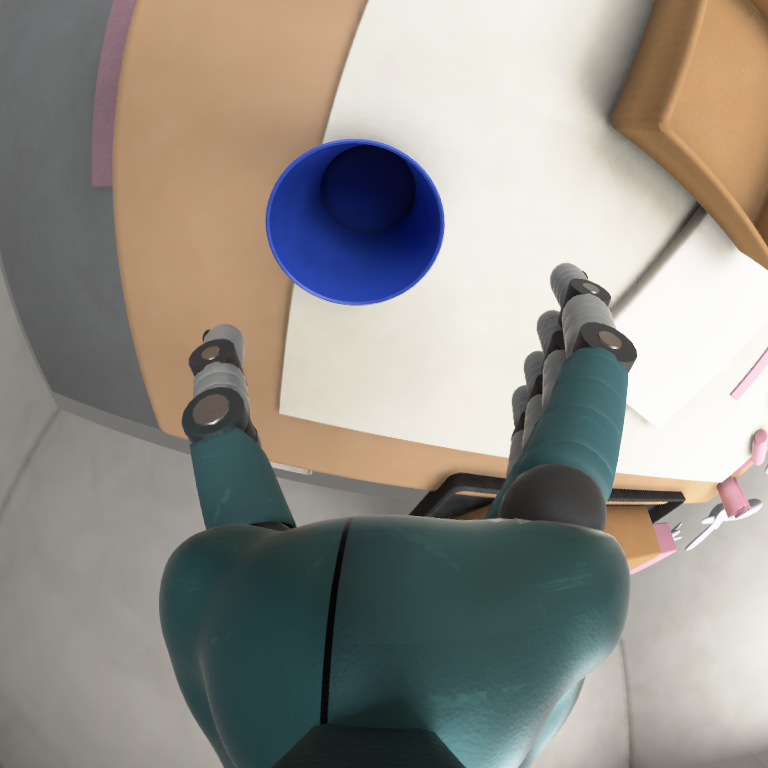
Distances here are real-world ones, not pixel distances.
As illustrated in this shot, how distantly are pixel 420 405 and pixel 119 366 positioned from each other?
1.688 m

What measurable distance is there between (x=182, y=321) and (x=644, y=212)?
47.4cm

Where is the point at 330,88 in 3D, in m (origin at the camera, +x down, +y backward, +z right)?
(-0.212, -0.169, -0.038)

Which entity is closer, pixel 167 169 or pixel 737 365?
pixel 167 169

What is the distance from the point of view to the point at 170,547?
55.05 inches

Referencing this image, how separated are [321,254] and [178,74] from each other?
212 millimetres

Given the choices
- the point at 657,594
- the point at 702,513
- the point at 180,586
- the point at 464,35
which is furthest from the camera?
the point at 657,594

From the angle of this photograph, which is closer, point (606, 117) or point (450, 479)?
point (606, 117)

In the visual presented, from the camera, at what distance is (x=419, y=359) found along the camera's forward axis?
334 mm

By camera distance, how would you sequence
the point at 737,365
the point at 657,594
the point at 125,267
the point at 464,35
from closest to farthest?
the point at 464,35, the point at 125,267, the point at 737,365, the point at 657,594

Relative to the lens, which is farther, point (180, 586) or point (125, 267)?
point (125, 267)

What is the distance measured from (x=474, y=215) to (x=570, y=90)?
0.136 meters

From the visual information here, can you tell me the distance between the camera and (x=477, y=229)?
0.239 meters

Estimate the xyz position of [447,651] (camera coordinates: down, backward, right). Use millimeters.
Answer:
(25, -23, 6)

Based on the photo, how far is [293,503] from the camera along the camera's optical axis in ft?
6.067

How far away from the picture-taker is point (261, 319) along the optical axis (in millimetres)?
311

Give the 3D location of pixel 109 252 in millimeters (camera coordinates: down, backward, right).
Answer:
(-513, -908, -1071)

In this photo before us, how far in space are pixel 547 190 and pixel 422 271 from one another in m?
0.157

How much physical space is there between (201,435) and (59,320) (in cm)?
194.3

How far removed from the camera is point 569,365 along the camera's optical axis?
2.74 inches

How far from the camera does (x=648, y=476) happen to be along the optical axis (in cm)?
54.3

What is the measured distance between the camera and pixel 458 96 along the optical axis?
0.545 ft

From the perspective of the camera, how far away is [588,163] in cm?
18.7
